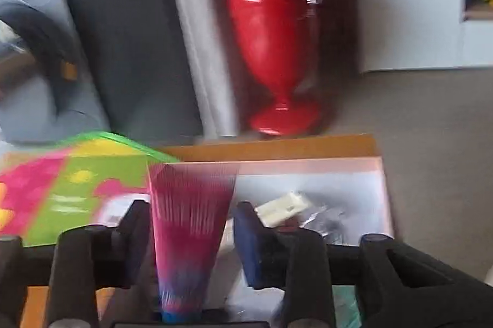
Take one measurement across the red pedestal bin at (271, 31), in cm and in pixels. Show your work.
True span ≈ 23.2 cm
Opposite edges: (241, 55), (316, 40)
Span in the image = √((316 − 241)² + (55 − 40)²) = 76 px
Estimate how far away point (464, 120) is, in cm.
122.5
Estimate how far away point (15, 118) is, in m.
1.57
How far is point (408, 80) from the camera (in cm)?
149.5
